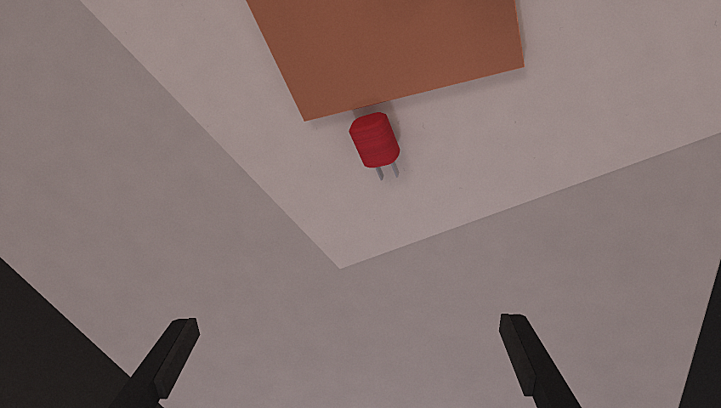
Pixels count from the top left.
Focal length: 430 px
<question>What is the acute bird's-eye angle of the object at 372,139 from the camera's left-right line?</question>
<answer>68°</answer>
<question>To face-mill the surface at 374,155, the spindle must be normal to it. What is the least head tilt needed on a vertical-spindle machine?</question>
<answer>0°</answer>
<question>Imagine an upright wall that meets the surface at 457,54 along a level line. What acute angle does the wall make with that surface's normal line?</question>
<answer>0°</answer>
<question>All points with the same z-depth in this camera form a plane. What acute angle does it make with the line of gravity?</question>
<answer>48°</answer>
